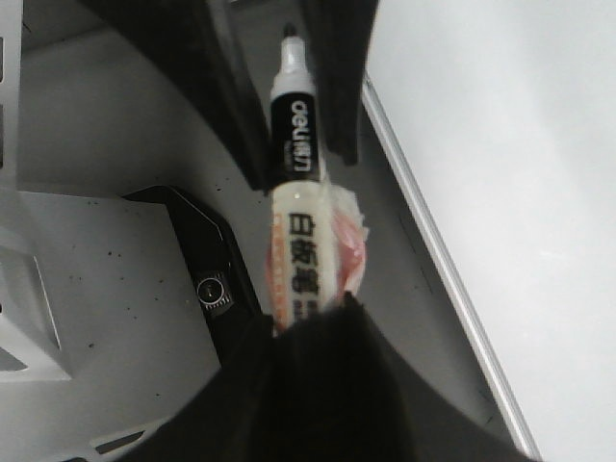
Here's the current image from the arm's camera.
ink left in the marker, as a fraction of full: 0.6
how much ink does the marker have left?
the marker has 0.6 of its full ink left.
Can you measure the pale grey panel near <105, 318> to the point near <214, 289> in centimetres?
About 31.3 centimeters.
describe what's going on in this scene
dark, blurry gripper fingers reach in from the top and bottom of the view, around a white and black marker with chinese writing on it. something pinkish and white sits behind the marker. the background is mostly grey, with a big pale surface on the right and a black strip with a small round detail on the left.
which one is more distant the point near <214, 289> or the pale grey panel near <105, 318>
The point near <214, 289>.
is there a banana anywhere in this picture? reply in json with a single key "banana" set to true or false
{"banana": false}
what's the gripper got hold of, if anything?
a white and black marker
